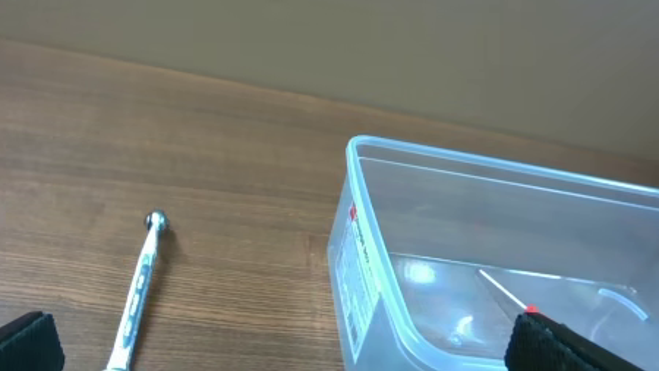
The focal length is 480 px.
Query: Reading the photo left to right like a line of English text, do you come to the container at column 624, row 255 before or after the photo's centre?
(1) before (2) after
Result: 2
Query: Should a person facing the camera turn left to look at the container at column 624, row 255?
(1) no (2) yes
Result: 2
